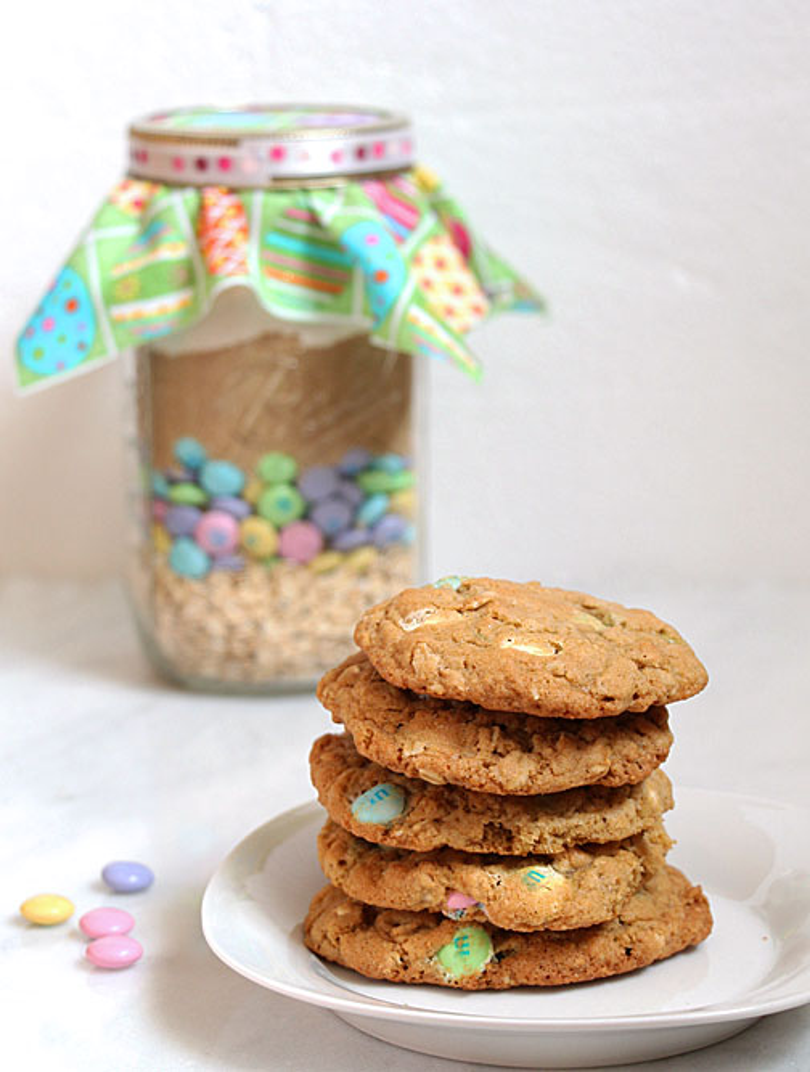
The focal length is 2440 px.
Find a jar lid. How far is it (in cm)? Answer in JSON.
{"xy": [267, 143], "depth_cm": 70.6}
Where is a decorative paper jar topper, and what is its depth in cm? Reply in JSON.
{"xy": [272, 240], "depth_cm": 70.4}
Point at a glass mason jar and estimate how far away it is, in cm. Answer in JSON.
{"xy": [270, 494], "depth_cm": 72.4}
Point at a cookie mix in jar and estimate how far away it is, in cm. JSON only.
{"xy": [269, 372], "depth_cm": 71.9}
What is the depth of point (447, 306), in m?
0.71
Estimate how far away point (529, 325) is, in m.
0.83
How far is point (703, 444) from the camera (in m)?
0.83
